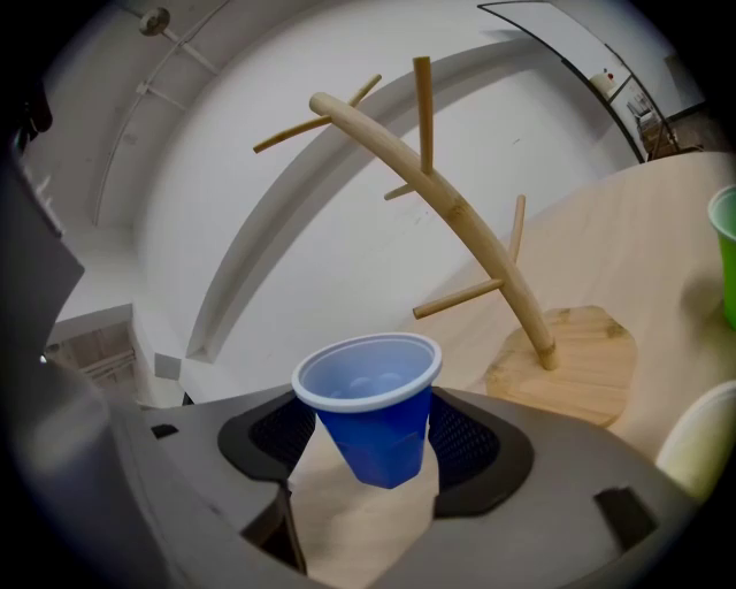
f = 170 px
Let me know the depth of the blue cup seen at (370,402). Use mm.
54
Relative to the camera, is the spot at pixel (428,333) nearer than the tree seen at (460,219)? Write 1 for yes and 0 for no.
0
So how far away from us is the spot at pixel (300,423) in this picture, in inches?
2.8
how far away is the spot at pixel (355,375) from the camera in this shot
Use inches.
4.0
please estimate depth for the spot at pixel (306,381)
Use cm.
8.1
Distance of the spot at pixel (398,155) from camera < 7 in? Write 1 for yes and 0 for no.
1
